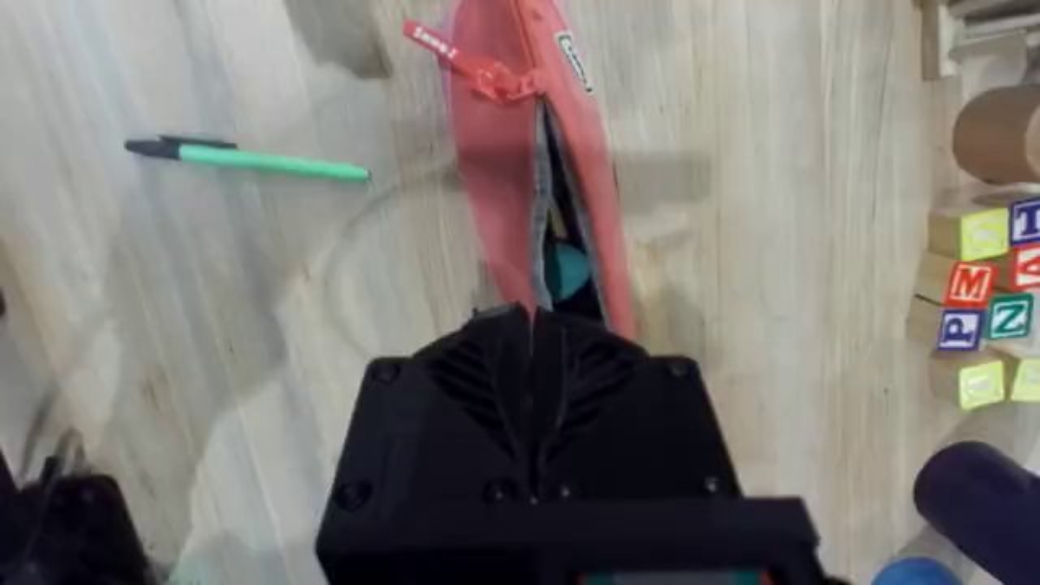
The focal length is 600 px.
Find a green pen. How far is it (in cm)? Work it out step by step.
Pixel: (218, 153)
Opposite edges: (125, 142), (366, 170)
Apparent span = sqrt((366 - 125)^2 + (170 - 142)^2) = 243 px
Actual span: about 14.6 cm
Distance = focal length * actual span / apparent span = 600 * 14.6 / 243 = 36.0 cm
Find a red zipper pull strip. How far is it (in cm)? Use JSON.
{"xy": [504, 86], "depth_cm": 27.6}
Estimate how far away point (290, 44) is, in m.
0.358
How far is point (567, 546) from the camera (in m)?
0.103
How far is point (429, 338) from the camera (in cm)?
40.8
